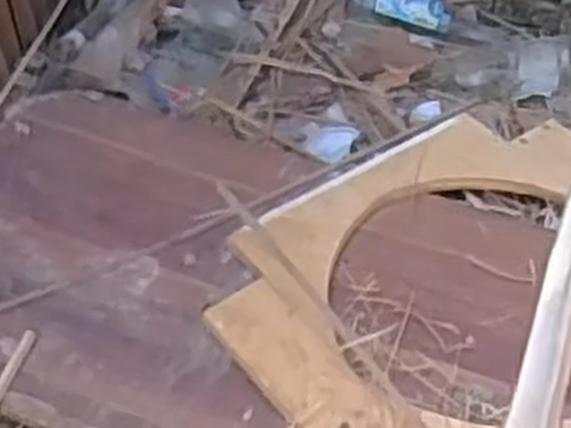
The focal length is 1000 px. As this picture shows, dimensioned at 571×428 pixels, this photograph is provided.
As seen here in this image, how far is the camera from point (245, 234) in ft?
3.41

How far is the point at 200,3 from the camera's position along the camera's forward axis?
1.39m

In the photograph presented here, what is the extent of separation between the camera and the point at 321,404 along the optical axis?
0.91 meters

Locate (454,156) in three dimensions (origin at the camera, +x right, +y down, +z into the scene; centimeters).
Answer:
(19.5, -6.6, 113.8)

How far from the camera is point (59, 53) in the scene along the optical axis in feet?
4.31

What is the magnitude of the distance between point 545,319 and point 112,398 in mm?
603

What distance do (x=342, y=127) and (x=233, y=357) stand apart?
0.39 metres

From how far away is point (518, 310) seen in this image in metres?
0.99

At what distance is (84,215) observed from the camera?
3.668ft

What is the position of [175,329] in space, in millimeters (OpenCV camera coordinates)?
(-109, 115, 1008)

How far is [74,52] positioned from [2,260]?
0.35 metres

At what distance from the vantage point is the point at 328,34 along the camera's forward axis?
1381 mm

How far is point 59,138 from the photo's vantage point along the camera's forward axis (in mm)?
1190

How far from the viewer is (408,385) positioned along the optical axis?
92.9 cm

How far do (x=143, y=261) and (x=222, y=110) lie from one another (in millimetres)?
282

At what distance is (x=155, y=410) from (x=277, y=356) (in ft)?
0.40

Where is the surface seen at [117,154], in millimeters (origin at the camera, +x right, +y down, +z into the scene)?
(-195, -71, 1189)

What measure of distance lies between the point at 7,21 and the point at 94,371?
0.55m
